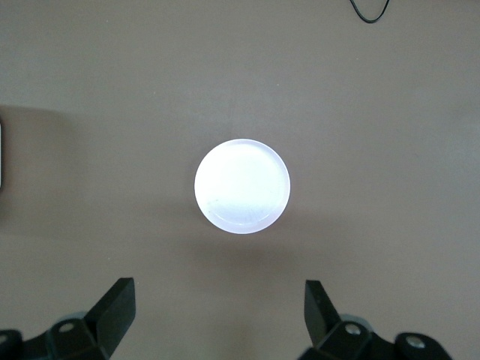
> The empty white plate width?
roughly 7 in
